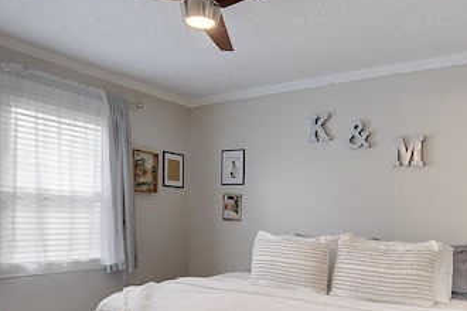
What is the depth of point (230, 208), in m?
4.523
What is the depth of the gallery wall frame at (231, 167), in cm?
452.7
